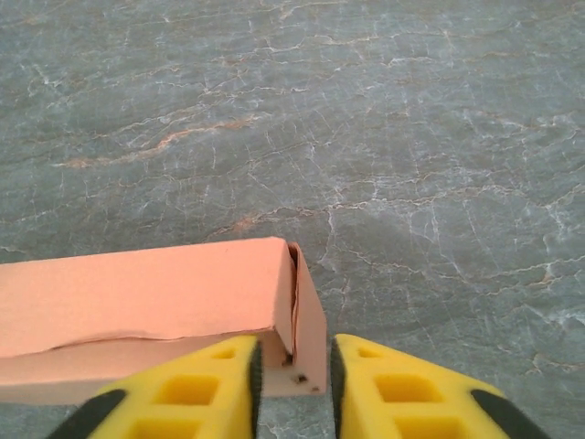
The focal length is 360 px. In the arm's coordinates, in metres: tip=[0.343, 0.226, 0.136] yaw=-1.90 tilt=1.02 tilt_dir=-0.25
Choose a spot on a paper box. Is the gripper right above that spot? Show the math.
Paper box: pixel (88, 320)
Spot straight below the gripper: (325, 396)
Error right in the picture ≈ -0.071 m
Error up in the picture ≈ 0.014 m
Picture right, in the arm's axes = (cos(yaw), sin(yaw)) = (cos(-1.90), sin(-1.90)) = (-0.323, -0.946)
Picture up, in the arm's axes = (-sin(yaw), cos(yaw)) = (0.946, -0.323)
Move = error right × picture right + error up × picture up = -0.071 × (-0.323, -0.946) + 0.014 × (0.946, -0.323) = (0.036, 0.063) m
Target = tip + move = (0.343, 0.226) + (0.036, 0.063) = (0.379, 0.289) m
Distance to move = √(0.036² + 0.063²) = 0.073 m
Lined up (within 0.02 m)? 0.073 ≥ 0.02, so no
